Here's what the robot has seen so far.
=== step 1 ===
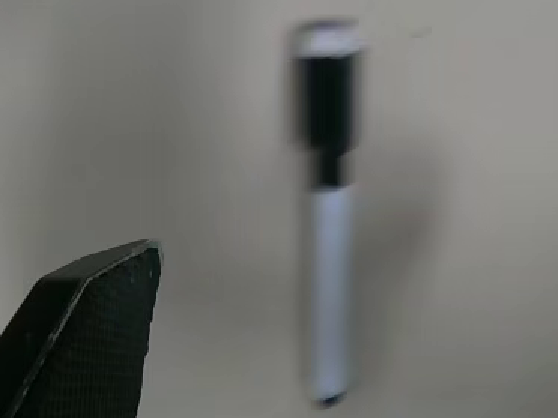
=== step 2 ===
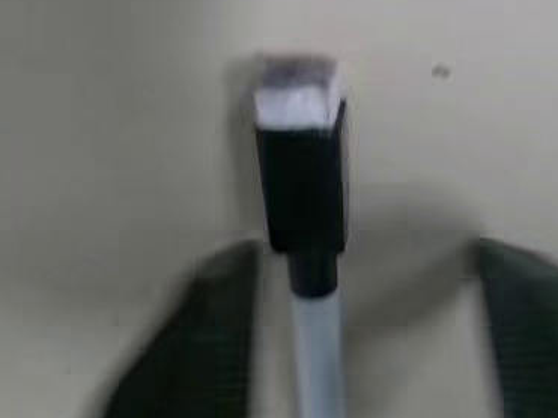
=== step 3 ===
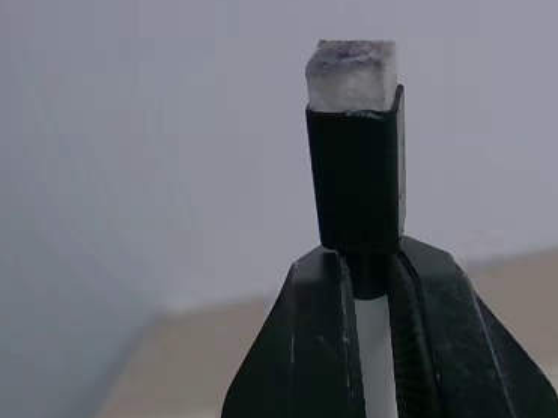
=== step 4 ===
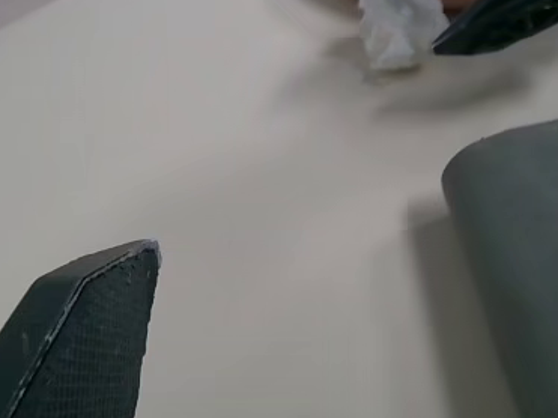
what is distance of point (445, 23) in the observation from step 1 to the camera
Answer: 0.127 m
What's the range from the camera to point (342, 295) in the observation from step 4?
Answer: 0.201 m
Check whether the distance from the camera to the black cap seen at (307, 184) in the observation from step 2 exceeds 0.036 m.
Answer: yes
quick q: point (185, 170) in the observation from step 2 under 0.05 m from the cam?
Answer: no
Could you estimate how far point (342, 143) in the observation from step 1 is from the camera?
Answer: 0.140 m
